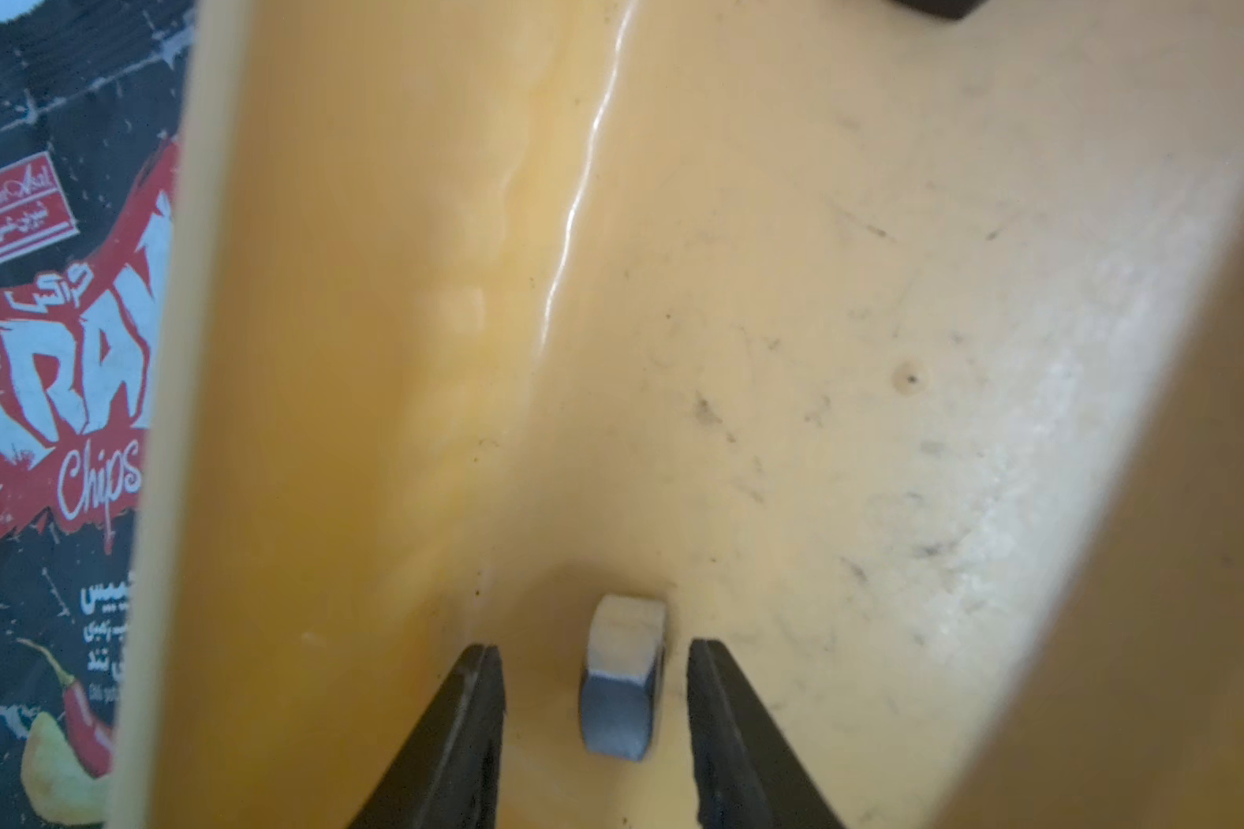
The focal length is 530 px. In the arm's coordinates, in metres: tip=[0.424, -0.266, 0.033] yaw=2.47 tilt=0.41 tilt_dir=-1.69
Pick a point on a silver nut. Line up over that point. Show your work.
Silver nut: at (622, 678)
Where the gripper would land: (578, 647)
Gap right in the image ≈ 0.009 m
Gap up in the image ≈ -0.002 m
Image right, in the arm's axes = (cos(yaw), sin(yaw)) = (cos(2.47), sin(2.47)) = (-0.783, 0.622)
Image up, in the arm's axes = (-sin(yaw), cos(yaw)) = (-0.622, -0.783)
Move = gap right × image right + gap up × image up = 0.009 × (-0.783, 0.622) + (-0.002) × (-0.622, -0.783) = (-0.006, 0.007) m
Goal = tip + move = (0.424, -0.266) + (-0.006, 0.007) = (0.418, -0.259) m
Distance to move = √((-0.006)² + 0.007²) = 0.009 m
Already lined up (within 0.02 m)? 0.009 < 0.02, so yes
